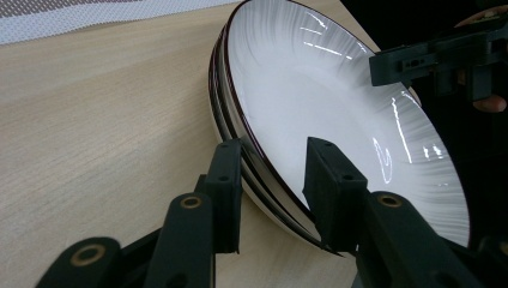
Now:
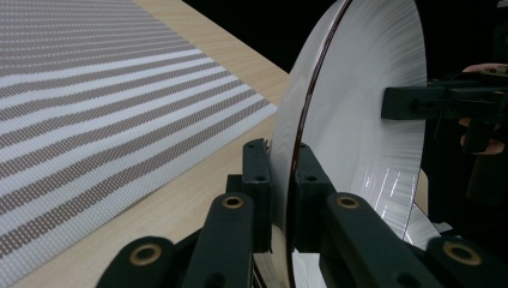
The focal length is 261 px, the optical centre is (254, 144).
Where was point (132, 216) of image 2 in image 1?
[92, 40]
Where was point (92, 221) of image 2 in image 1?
[41, 29]
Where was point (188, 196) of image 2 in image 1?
[162, 42]
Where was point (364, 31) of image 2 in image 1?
out of view
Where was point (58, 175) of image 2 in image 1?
out of view
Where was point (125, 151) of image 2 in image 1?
out of view
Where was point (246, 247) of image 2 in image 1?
on the gripper
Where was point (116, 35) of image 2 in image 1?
out of view
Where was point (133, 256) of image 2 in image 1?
on the gripper
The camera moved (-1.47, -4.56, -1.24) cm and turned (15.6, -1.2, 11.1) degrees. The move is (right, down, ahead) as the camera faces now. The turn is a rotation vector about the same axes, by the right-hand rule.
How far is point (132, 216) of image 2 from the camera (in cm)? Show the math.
In image 1: (92, 40)
Lens distortion: small
With the camera's turn undone = (92, 40) rotated by (-15.6, 1.2, -11.1) degrees = (98, 146)
Shift in y = 146 - 216 = -70 px
Pixels from centre = 146 - 144 = 2 px
Depth = (focal length * move down - pixels from centre * move ahead) / shift = (261 * (-4.56) - 2 * (-1.24)) / (-70) = (-1190.16 - (-2.48)) / (-70) = -1187.68 / (-70) = 17.0 cm
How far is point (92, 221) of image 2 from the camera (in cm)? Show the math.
In image 1: (41, 29)
Lens distortion: small
With the camera's turn undone = (41, 29) rotated by (-15.6, 1.2, -11.1) degrees = (51, 146)
Shift in y = 146 - 221 = -75 px
Pixels from centre = 146 - 144 = 2 px
Depth = (focal length * move down - pixels from centre * move ahead) / shift = (261 * (-4.56) - 2 * (-1.24)) / (-75) = (-1190.16 - (-2.48)) / (-75) = -1187.68 / (-75) = 15.8 cm
